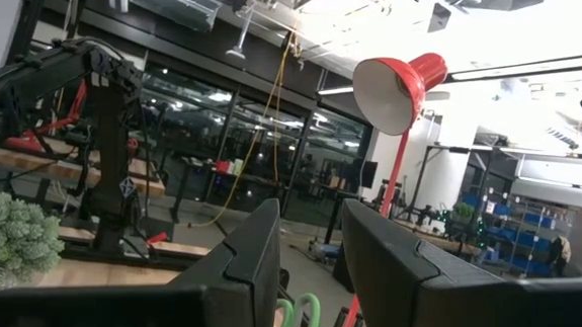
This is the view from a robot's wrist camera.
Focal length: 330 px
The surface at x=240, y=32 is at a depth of 4.83 meters.
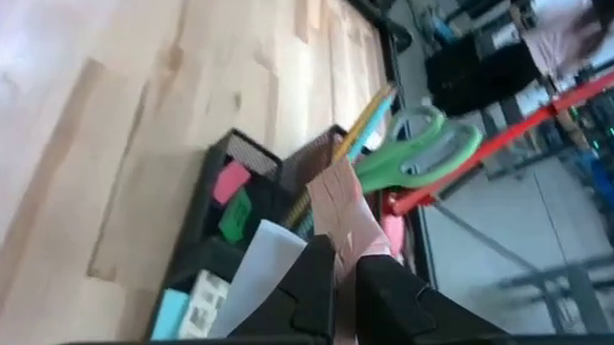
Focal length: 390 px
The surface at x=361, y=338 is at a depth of 0.09 meters.
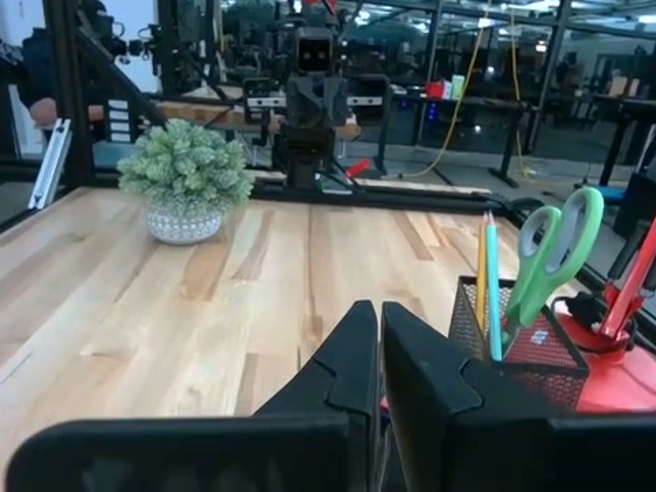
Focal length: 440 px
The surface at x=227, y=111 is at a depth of 1.70 meters.
